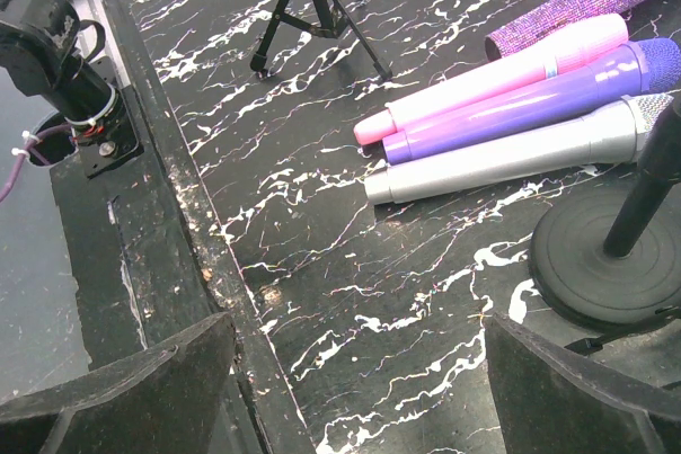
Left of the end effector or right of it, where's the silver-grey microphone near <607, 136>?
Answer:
Confirmed: right.
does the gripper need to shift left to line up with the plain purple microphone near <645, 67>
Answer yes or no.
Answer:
no
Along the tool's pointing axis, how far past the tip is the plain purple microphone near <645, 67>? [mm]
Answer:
That'd be 243mm.
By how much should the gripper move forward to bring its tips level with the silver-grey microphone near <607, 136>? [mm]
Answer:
Around 195mm forward.
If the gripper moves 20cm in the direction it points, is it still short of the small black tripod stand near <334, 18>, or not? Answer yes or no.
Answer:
yes
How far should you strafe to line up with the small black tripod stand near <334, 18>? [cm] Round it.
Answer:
Roughly 3cm to the left for the small black tripod stand near <334, 18>.
